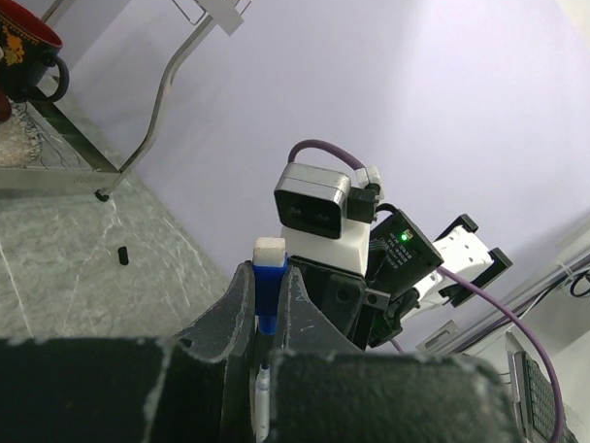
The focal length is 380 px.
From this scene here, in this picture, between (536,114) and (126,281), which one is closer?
(126,281)

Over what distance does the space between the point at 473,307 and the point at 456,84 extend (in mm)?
481

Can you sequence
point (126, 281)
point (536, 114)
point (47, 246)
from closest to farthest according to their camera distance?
point (47, 246)
point (126, 281)
point (536, 114)

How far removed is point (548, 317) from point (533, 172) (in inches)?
13.05

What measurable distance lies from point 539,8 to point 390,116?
339mm

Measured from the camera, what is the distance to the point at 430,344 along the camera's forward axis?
0.849 metres

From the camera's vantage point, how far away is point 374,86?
0.786 meters

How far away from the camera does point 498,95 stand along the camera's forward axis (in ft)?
2.525

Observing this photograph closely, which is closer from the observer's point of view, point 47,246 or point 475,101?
point 47,246

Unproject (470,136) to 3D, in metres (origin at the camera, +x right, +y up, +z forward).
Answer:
(0.360, 0.175, 0.786)

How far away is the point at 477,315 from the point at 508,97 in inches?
18.34

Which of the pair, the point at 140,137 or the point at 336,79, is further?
the point at 140,137

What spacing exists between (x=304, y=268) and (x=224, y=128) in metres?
0.658

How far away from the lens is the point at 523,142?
30.62 inches

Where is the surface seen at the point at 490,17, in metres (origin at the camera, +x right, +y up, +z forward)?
(0.383, 0.400, 0.749)

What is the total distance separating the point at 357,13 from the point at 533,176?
1.606ft

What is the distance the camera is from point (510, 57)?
0.757 m

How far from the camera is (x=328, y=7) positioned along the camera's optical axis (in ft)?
2.526

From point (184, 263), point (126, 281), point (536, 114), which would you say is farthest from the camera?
point (536, 114)

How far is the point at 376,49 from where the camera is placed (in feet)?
2.541

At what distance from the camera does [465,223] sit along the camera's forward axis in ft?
1.711

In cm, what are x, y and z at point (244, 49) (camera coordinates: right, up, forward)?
(-10.7, 36.0, 79.6)

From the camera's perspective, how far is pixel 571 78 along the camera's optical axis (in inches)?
29.71
